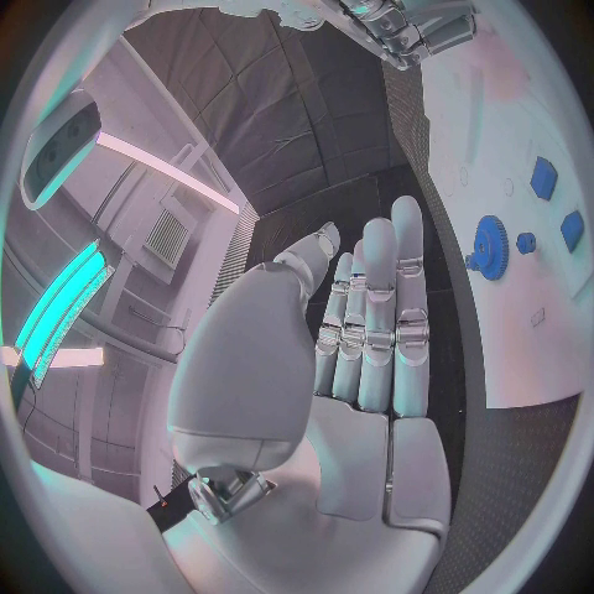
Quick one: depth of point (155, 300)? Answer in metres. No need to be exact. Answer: 1.55 m, roughly.
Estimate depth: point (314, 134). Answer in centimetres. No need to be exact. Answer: 82 cm from the camera.
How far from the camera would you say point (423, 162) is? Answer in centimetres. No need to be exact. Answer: Roughly 28 cm.
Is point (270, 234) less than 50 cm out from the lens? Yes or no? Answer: No.
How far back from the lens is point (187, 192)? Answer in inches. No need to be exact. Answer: 66 in.
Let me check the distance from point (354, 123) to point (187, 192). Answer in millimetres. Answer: About 1970 mm, straight-line.
